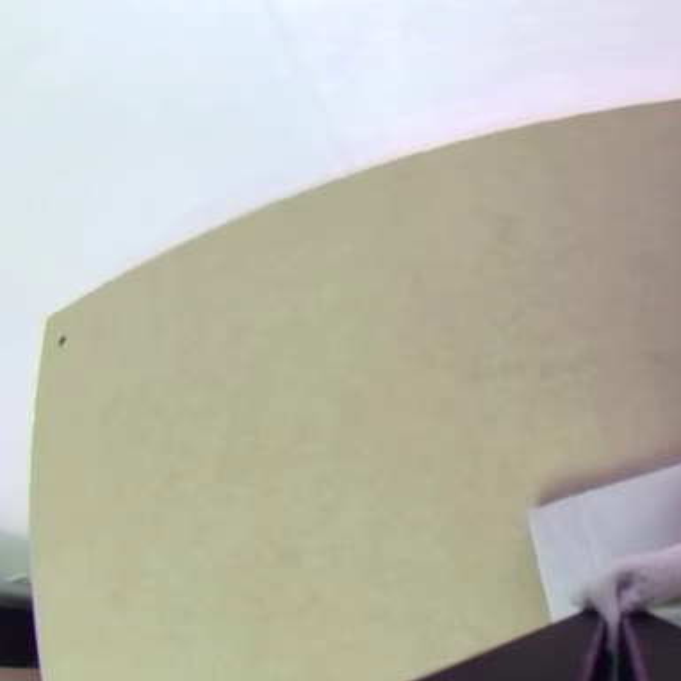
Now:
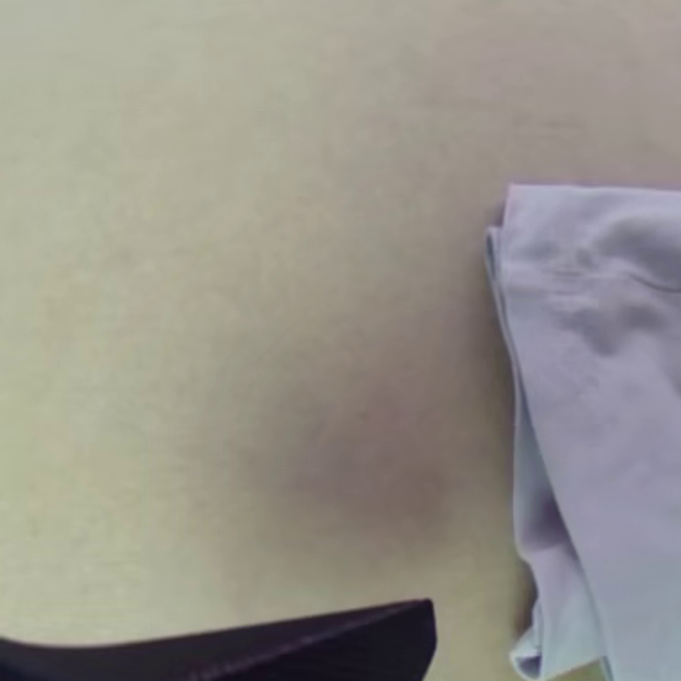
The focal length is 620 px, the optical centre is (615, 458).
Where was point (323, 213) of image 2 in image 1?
[416, 504]
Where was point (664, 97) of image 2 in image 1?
[675, 291]
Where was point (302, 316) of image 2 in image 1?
[420, 588]
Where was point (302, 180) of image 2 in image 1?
[394, 478]
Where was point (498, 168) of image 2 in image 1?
[536, 431]
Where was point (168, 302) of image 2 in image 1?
[328, 587]
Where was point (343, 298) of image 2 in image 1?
[444, 571]
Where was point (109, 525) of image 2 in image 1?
out of view
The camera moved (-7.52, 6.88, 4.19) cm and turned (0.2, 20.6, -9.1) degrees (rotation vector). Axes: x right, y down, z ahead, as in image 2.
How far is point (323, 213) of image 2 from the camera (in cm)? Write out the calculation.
In image 1: (416, 504)
Lens distortion: too large to triangulate
Depth by eye ≈ 15.0 cm
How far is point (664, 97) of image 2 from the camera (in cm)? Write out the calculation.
In image 1: (675, 291)
Lens distortion: too large to triangulate
Depth by eye ≈ 21.3 cm
